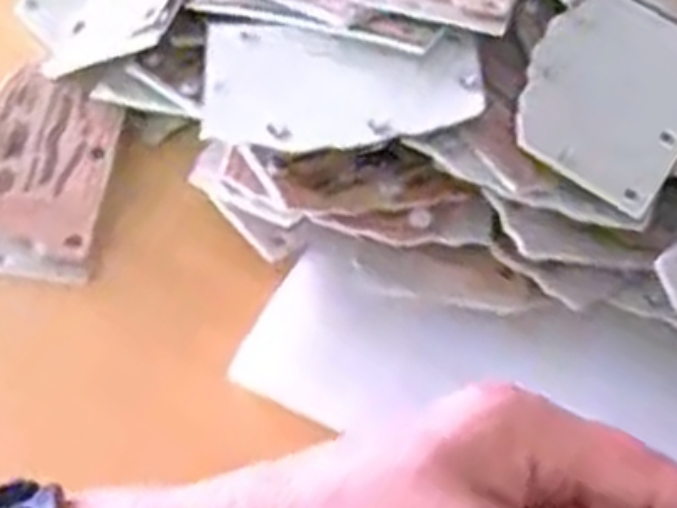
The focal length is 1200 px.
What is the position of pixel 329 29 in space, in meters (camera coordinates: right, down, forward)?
(-0.003, -0.071, 0.382)

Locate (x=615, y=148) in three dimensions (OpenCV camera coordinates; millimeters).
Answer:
(85, -32, 372)

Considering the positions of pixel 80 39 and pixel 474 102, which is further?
pixel 80 39

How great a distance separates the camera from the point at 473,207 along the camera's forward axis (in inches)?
14.51

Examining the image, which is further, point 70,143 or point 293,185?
point 70,143

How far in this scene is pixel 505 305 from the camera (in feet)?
1.206

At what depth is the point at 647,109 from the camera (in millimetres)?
385

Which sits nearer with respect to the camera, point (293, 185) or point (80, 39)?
point (293, 185)

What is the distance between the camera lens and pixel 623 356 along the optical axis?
1.185 feet

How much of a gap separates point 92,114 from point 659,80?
19.0 cm

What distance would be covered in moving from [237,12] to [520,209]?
0.370 feet

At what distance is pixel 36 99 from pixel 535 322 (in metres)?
0.189

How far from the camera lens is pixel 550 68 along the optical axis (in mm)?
385

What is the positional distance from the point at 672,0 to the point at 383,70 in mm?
113

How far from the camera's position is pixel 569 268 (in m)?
0.366

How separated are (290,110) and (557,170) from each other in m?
0.083

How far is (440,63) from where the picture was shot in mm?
378

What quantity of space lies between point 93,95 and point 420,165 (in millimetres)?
120

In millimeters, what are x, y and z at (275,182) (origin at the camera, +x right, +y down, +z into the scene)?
(-19, -22, 366)

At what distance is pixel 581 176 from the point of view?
0.365 metres

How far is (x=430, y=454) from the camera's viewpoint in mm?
279
